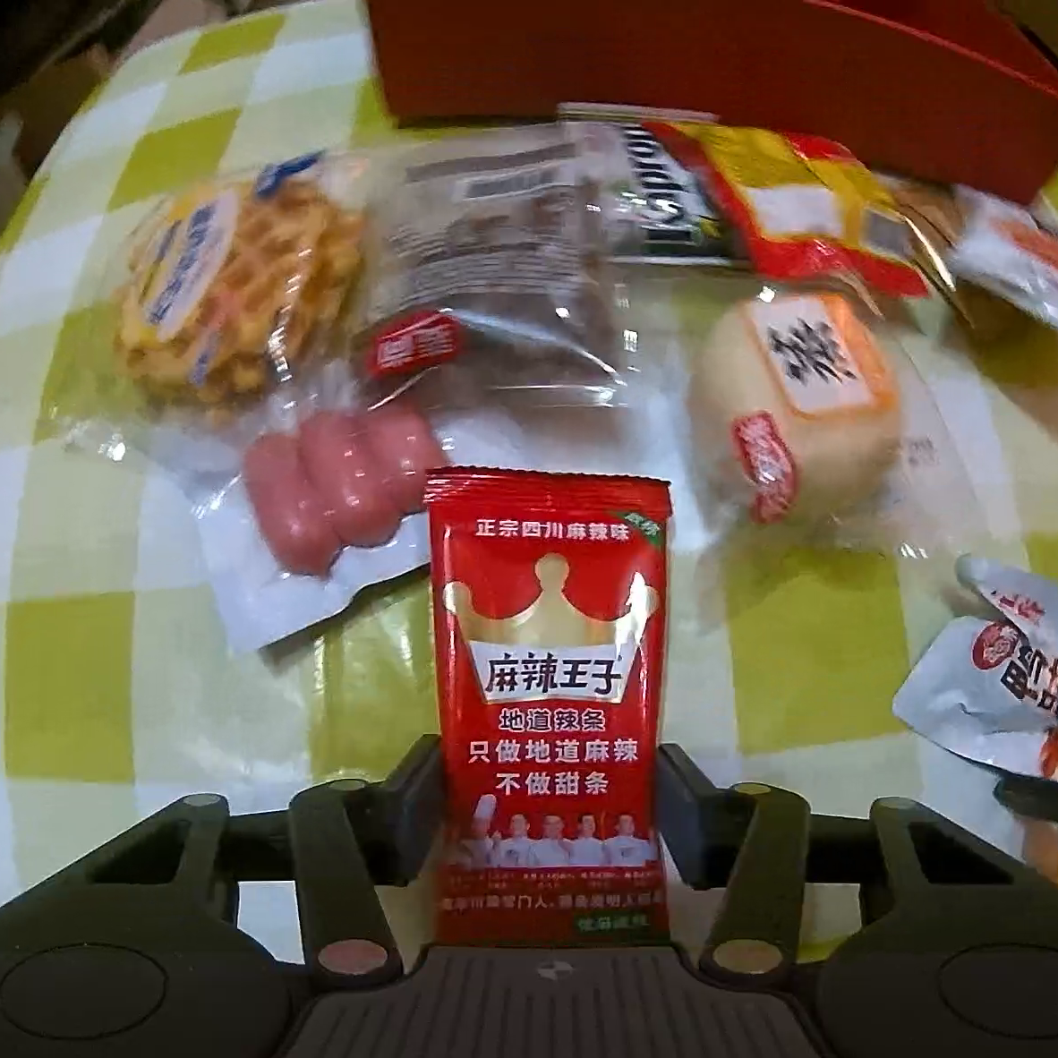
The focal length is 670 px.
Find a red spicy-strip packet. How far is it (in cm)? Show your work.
Pixel: (552, 627)
Edge pixels: (438, 708), (661, 709)
Size in pixels = sqrt((661 - 438)^2 + (709 - 708)^2) = 223 px
True size ≈ 4.7 cm
Distance from the camera = focal length * true size / size in pixels = 670 * 4.7 / 223 = 14.1 cm
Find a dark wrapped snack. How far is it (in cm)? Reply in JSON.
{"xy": [503, 269], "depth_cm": 15.1}
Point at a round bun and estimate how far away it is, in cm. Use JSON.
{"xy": [798, 404], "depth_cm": 13.7}
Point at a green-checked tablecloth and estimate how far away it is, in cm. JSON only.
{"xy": [64, 672], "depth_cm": 15.7}
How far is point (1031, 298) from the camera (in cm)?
14.8
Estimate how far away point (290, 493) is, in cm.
15.4
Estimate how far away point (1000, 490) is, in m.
0.178
